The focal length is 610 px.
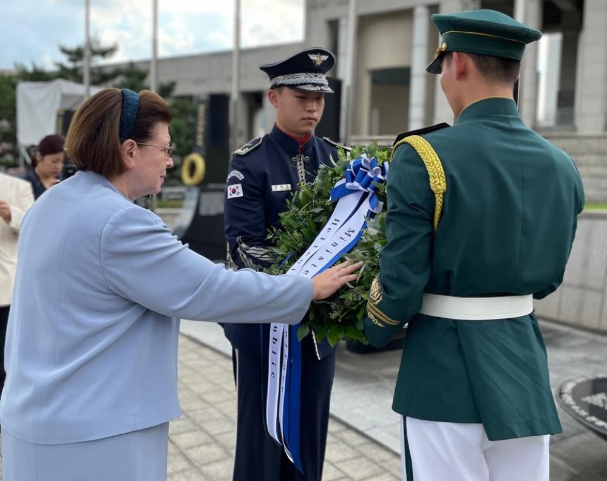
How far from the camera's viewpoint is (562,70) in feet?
105

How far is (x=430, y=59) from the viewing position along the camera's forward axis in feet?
83.2

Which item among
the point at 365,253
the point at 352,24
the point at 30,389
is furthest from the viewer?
the point at 352,24

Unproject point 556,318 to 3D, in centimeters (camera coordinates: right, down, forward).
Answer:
(279, 86, 679)

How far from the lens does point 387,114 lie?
109ft

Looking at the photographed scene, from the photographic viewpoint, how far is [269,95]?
269 centimetres

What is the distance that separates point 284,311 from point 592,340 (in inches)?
211

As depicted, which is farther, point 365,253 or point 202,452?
point 202,452

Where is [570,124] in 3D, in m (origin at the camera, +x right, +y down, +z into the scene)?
(10.27, -4.48, 23.66)

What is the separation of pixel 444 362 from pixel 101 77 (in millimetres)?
37090

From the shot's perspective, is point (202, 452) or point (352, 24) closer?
point (202, 452)

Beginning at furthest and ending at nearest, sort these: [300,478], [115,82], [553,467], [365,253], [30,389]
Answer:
[115,82]
[553,467]
[300,478]
[365,253]
[30,389]

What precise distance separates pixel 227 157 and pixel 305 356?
8888mm

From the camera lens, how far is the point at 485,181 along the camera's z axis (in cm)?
156

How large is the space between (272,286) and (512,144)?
75 cm

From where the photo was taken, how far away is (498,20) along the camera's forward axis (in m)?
1.60

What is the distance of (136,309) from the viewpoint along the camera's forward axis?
61.8 inches

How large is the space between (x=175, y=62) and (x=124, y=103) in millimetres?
41071

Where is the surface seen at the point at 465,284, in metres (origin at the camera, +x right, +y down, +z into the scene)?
(0.42, 0.11, 1.60)

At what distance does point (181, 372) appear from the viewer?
497 cm

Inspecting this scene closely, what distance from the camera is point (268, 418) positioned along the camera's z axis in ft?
7.98

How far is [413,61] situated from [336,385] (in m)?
23.1
